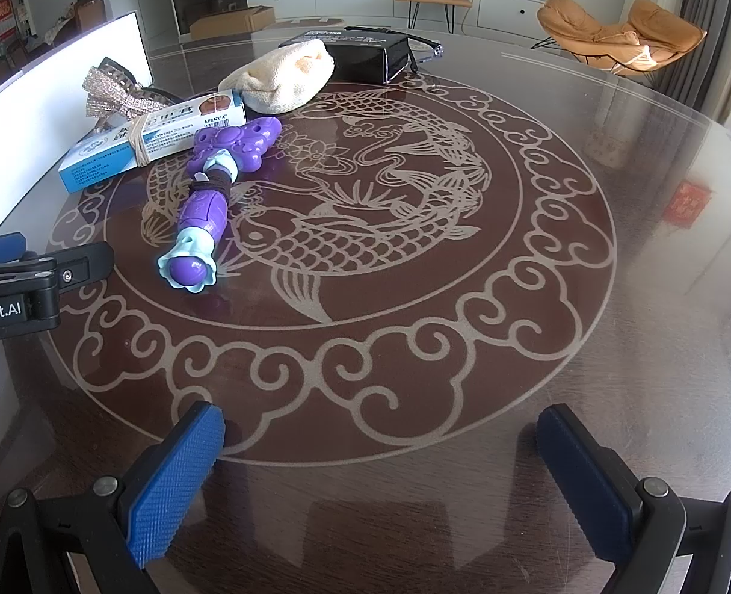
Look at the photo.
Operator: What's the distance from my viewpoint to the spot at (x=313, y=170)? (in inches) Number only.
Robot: 7.6
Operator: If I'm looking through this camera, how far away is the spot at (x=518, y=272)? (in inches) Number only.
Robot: 5.8
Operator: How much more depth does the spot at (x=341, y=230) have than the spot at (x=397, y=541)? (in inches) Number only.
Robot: 2.9
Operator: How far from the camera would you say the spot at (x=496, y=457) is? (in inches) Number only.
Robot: 4.1
